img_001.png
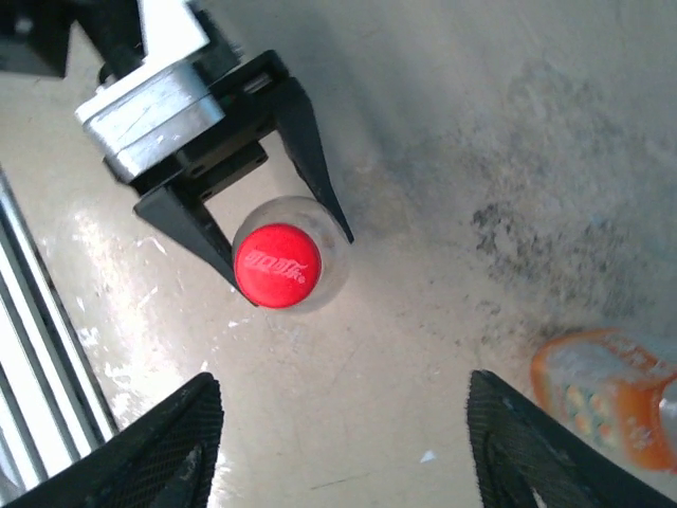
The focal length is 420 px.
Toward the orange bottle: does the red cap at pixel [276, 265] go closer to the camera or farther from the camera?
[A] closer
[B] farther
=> [B] farther
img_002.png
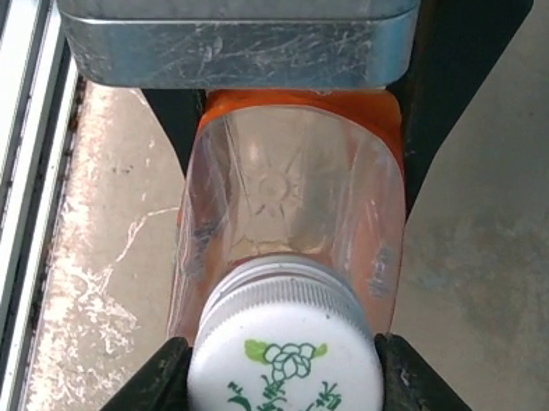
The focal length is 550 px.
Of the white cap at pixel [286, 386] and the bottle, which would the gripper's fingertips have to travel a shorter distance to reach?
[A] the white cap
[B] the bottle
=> [A] the white cap
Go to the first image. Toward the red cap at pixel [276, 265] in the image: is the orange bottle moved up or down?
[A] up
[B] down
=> [A] up
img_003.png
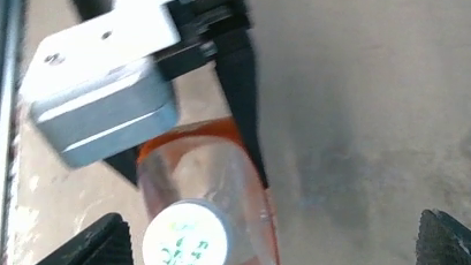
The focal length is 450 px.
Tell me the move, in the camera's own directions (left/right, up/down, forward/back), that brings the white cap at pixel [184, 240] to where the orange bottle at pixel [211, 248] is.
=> Right by 9mm, down by 3mm, back by 0mm.
